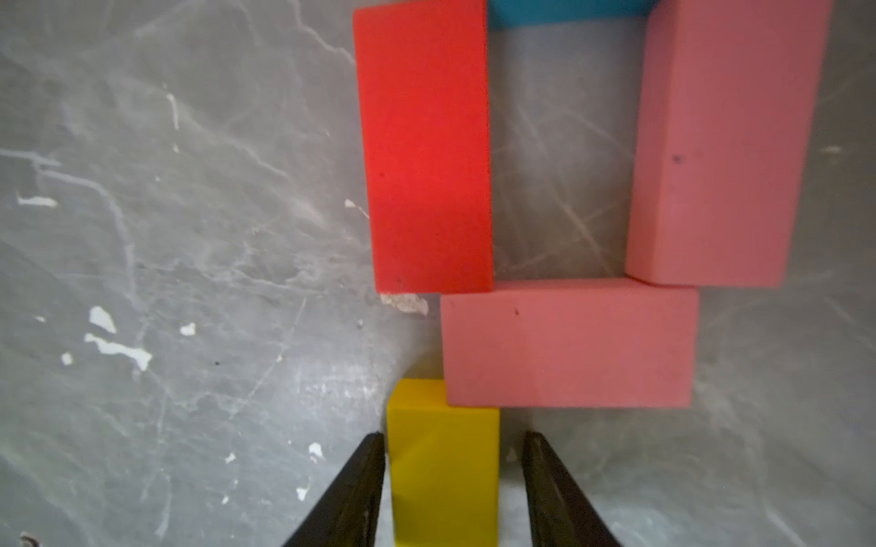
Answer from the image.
(1) If the screen darkens row by row starting at the top, which of the red block near (427, 147) or the yellow block near (443, 464) goes dark first?
Solution: The red block.
(2) If someone viewed this photo upside down, would the yellow block near (443, 464) look higher than the red block near (427, 147) to them?
Solution: Yes.
